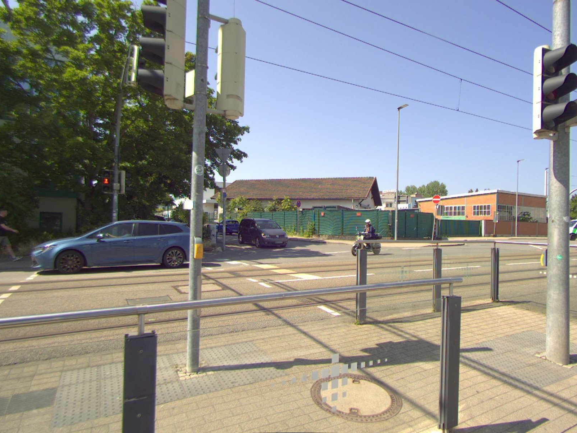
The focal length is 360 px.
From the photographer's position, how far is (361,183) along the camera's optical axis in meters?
45.6

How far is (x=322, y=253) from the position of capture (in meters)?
16.2

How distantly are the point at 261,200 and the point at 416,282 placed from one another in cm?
4052

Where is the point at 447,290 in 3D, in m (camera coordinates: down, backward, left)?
(1.38, -6.84, -3.10)

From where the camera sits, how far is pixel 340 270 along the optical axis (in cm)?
925

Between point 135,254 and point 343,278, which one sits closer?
point 343,278

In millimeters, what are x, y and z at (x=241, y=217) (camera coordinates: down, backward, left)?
(68, -41228, 5495)

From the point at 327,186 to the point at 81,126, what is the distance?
1300 inches

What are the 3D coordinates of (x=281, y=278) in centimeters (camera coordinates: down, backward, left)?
(129, -765, 16)

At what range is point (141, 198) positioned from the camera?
1782 cm

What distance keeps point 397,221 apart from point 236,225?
47.5ft

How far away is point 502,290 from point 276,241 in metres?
14.1

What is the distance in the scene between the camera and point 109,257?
10.1 metres

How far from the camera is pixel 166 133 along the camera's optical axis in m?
16.2

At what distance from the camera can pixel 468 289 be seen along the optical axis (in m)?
6.78

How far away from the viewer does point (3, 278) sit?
829cm

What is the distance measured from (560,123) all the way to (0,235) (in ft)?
49.4

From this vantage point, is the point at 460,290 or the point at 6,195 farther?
the point at 6,195

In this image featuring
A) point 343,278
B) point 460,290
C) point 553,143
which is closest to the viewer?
point 553,143

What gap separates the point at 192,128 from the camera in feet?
10.5

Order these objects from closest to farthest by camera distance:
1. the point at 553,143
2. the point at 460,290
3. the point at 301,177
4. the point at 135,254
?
1. the point at 553,143
2. the point at 460,290
3. the point at 135,254
4. the point at 301,177

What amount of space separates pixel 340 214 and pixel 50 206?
1790 cm

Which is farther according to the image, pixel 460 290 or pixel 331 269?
pixel 331 269
